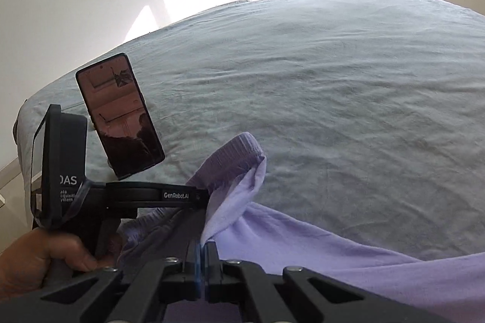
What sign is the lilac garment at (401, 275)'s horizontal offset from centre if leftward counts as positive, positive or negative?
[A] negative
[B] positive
[A] negative
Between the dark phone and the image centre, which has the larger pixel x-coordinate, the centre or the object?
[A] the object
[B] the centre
[B] the centre
